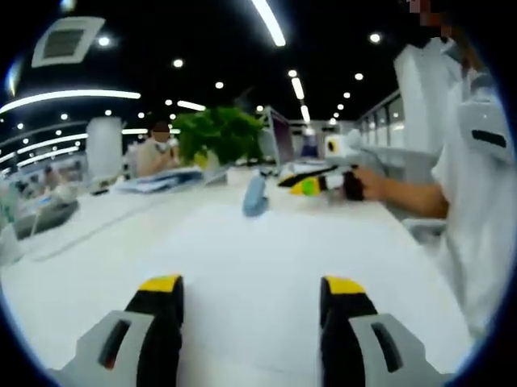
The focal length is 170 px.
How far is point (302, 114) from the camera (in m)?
5.47
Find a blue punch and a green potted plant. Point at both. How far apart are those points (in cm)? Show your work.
Blue punch: at (255, 201), depth ≈ 23.2 cm
Green potted plant: at (218, 135), depth ≈ 43.5 cm
Gap across the image ≈ 20.6 cm
Depth gap = 43.5 - 23.2 = 20.3 cm
Distance = sqrt(gap across the image^2 + depth gap^2) = sqrt(20.6^2 + 20.3^2) = 28.9 cm
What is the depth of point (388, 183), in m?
0.29
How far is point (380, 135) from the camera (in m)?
3.87
